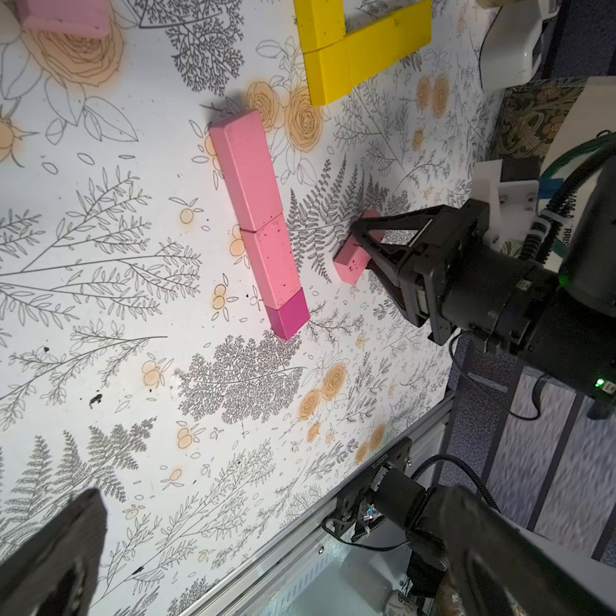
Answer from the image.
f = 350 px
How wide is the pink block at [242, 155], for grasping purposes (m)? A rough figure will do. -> Approximately 0.03 m
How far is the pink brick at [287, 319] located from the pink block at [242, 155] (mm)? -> Approximately 116 mm
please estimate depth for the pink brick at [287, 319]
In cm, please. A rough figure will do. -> Approximately 26 cm
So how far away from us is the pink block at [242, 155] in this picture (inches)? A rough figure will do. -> Approximately 8 in
